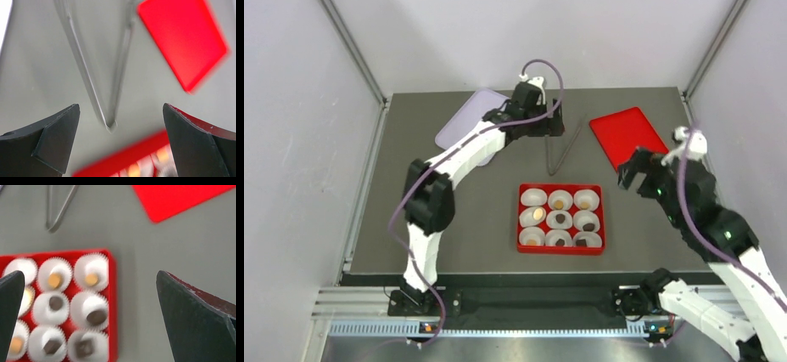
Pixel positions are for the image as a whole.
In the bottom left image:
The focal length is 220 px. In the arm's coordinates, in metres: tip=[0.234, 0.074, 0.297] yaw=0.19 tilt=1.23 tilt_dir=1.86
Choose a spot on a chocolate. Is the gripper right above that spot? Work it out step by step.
Chocolate: at (55, 303)
Spot straight below the gripper: (133, 307)
Error right in the image ≈ -0.148 m
Error up in the image ≈ 0.007 m
Image right, in the arm's axes = (cos(yaw), sin(yaw)) = (cos(0.19), sin(0.19)) = (0.982, 0.189)
Image up, in the arm's axes = (-sin(yaw), cos(yaw)) = (-0.189, 0.982)
Move = error right * image right + error up * image up = -0.148 * (0.982, 0.189) + 0.007 * (-0.189, 0.982) = (-0.147, -0.021) m
Goal = tip + move = (0.234, 0.074) + (-0.147, -0.021) = (0.087, 0.053) m
Length of the move = sqrt((-0.147)^2 + (-0.021)^2) = 0.148 m
Lined up (within 0.02 m)? 0.148 >= 0.02, so no
